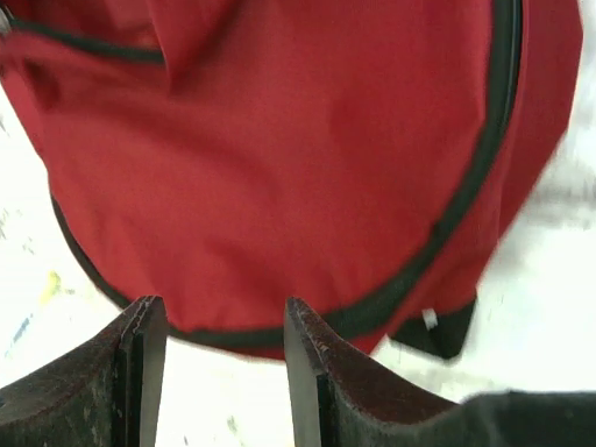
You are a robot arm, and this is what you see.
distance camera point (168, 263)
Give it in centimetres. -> It's roughly 29.0 cm from the lens.
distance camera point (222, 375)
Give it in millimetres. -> The depth is 350 mm.
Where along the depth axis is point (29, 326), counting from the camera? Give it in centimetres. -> It's about 42.1 cm away.
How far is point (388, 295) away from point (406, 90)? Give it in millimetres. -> About 96 mm, straight-line.
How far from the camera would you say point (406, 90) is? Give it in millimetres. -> It's 237 mm away.
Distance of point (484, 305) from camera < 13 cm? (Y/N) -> N.
